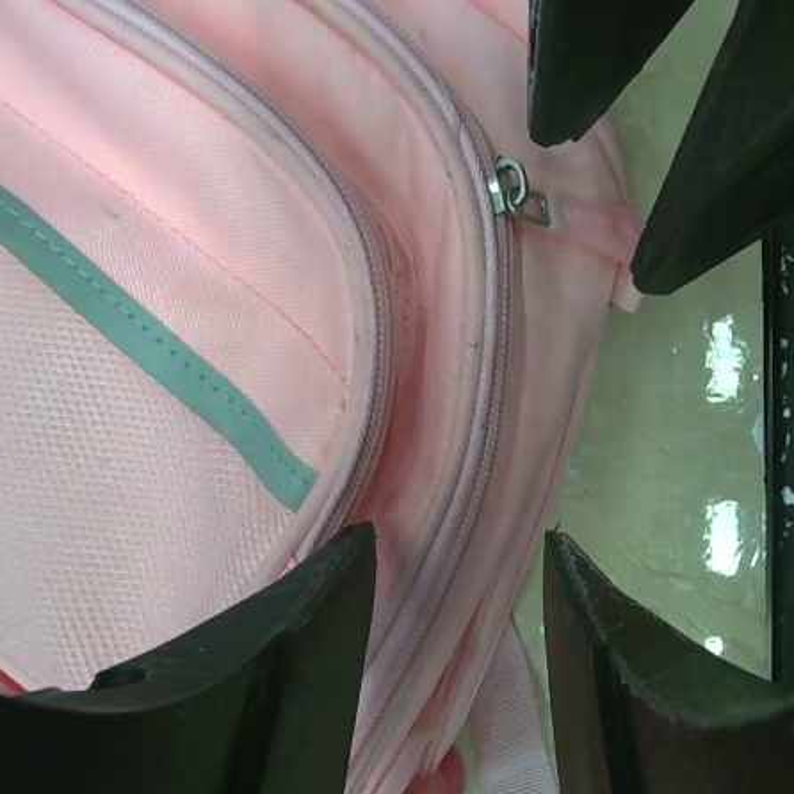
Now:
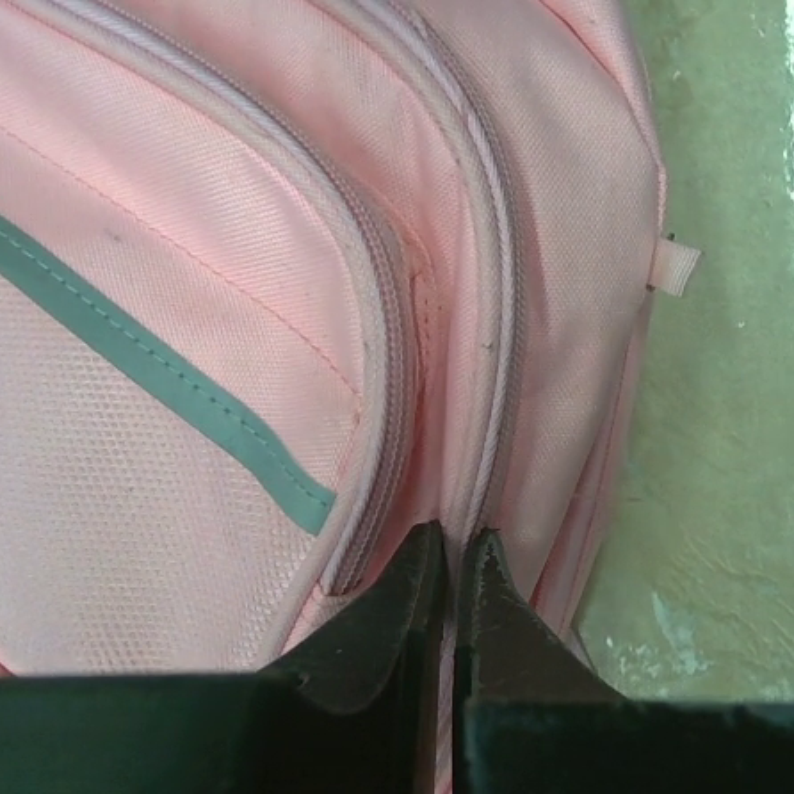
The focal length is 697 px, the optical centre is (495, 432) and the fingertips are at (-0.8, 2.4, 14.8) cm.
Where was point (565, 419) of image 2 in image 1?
[534, 420]
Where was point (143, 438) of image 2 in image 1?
[124, 411]
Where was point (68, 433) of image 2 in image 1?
[46, 401]
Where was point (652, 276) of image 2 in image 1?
[613, 295]
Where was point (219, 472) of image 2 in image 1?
[202, 447]
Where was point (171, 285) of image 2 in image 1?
[166, 266]
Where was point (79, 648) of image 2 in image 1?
[42, 612]
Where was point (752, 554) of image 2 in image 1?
[673, 554]
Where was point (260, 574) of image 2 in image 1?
[237, 545]
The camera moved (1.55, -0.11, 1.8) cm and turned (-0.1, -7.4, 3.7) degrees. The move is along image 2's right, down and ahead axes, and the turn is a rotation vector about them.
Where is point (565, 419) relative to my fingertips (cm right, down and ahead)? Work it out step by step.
In image 1: (534, 420)
Lens distortion: small
Corrected for the turn = (534, 420) rotated by (0.1, 7.4, -3.7) degrees = (624, 413)
Shift in x = 624 - 565 = 59 px
Pixels from centre = 624 - 495 = 129 px
Depth = (focal length * move right - pixels from centre * move ahead) / shift = (697 * 1.55 - 129 * 1.8) / 59 = (1080.35 - 232.2) / 59 = 848.15 / 59 = 14.4 cm
Right of the camera = (x - centre x) * depth / focal length = (565 - 495) * 14.4 / 697 = 1.4 cm
Down from the camera = (y - centre y) * depth / focal length = (419 - 432) * 14.4 / 697 = -0.3 cm
Offset = (right, down, depth) - fingertips = (1.4, -0.3, 14.4) - (-0.8, 2.4, 14.8) = (2.2, -2.7, -0.4) cm
Would the fingertips close on that exact spot? no
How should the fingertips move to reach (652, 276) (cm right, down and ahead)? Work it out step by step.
In image 1: (613, 295)
Lens distortion: small
Corrected for the turn = (613, 295) rotated by (0.1, 7.4, -3.7) degrees = (699, 279)
Shift in x = 699 - 652 = 47 px
Pixels from centre = 699 - 495 = 204 px
Depth = (focal length * move right - pixels from centre * move ahead) / shift = (697 * 1.55 - 204 * 1.8) / 47 = (1080.35 - 367.2) / 47 = 713.15 / 47 = 15.2 cm
Right of the camera = (x - centre x) * depth / focal length = (652 - 495) * 15.2 / 697 = 3.4 cm
Down from the camera = (y - centre y) * depth / focal length = (276 - 432) * 15.2 / 697 = -3.4 cm
Offset = (right, down, depth) - fingertips = (3.4, -3.4, 15.2) - (-0.8, 2.4, 14.8) = (4.2, -5.8, 0.4) cm
Would the fingertips close on that exact spot? no
